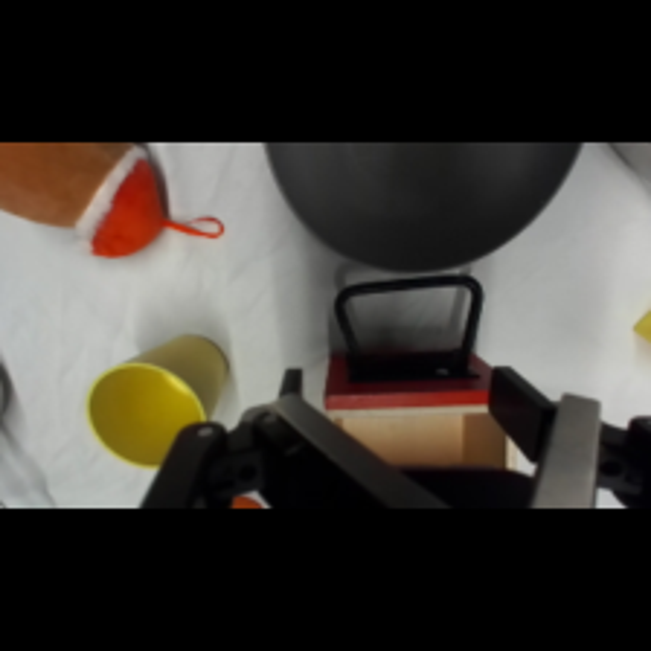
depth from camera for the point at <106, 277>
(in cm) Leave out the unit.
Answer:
28.9
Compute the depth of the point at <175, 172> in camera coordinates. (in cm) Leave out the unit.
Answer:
26.2
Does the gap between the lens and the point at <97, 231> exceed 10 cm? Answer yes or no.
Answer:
Yes.
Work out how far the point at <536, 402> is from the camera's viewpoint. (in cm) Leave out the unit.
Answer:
11.3
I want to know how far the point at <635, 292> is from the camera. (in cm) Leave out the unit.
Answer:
27.7
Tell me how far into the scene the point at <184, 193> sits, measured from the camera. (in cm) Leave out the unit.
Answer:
26.7
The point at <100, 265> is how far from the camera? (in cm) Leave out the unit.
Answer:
28.6
